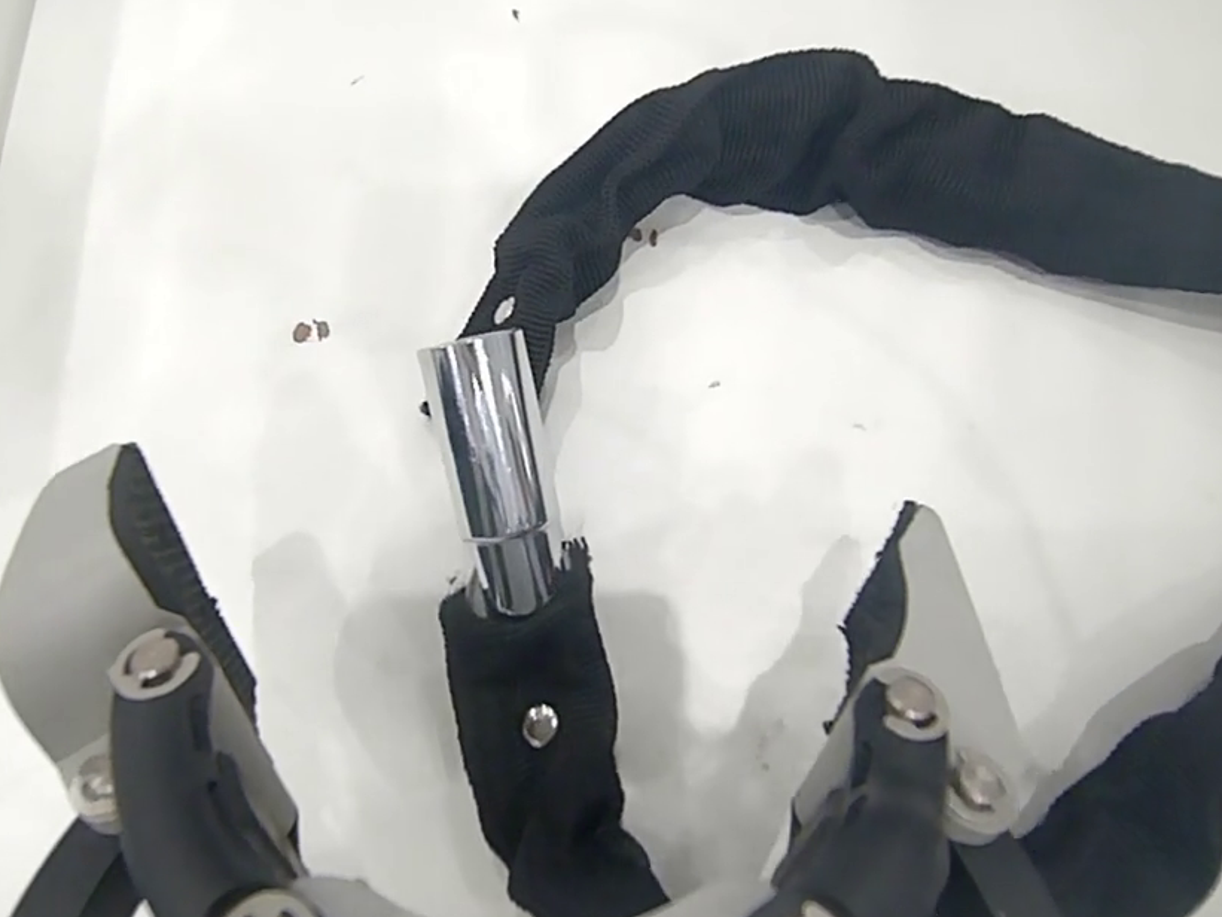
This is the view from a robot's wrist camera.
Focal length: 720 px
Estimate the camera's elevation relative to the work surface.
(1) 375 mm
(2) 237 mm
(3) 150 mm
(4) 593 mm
3
